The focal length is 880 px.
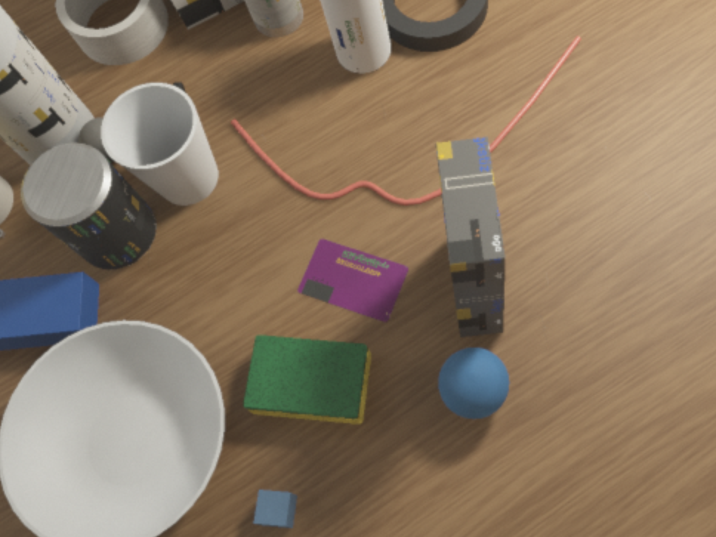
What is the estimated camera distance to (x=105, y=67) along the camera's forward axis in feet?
2.926

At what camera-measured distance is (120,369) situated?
767 millimetres

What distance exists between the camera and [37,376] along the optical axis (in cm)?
74.5

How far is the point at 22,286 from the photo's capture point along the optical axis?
0.782 meters

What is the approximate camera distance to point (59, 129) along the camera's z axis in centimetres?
81.2

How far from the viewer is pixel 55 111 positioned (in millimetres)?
795

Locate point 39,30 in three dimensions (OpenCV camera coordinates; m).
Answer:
(-0.323, -0.243, 0.919)

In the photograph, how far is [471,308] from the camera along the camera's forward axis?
0.669 meters

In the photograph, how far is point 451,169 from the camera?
601mm

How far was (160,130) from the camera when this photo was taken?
80.7 centimetres

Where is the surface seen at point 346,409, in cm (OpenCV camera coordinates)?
(-0.8, 11.2, 70.7)

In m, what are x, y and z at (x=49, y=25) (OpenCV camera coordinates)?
(-0.313, -0.248, 0.919)
